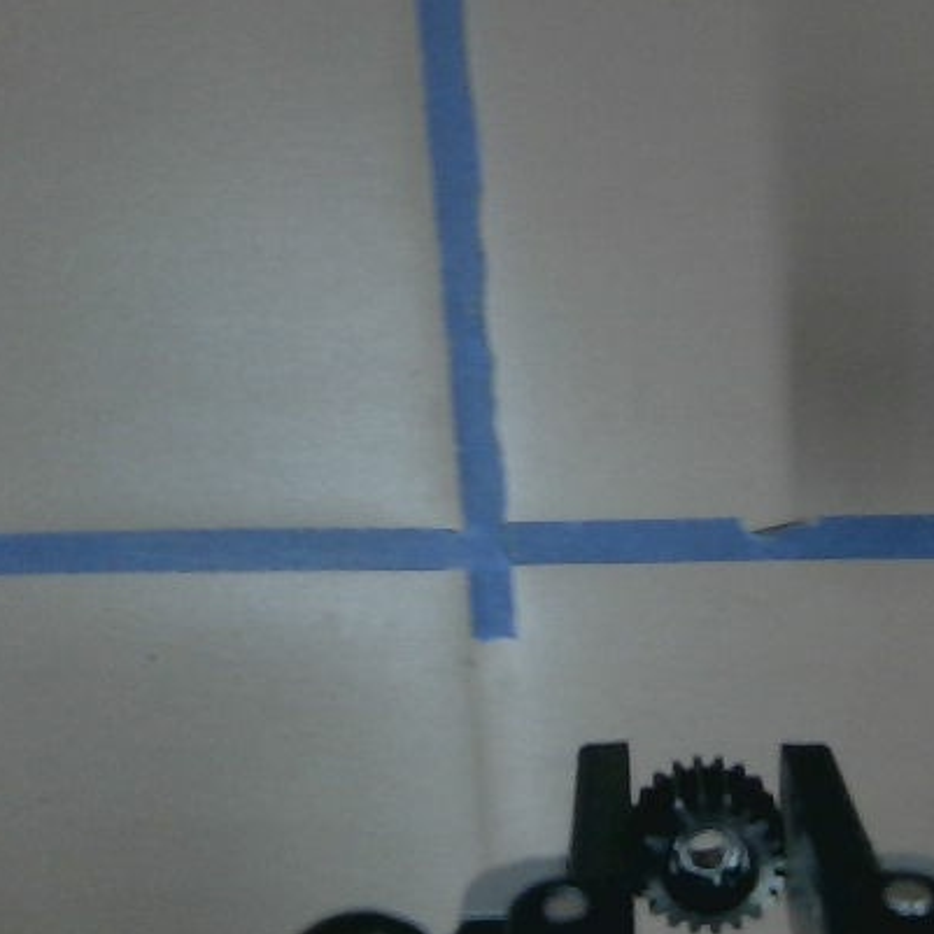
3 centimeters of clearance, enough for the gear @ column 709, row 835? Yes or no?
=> yes
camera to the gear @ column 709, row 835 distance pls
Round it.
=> about 14 centimeters
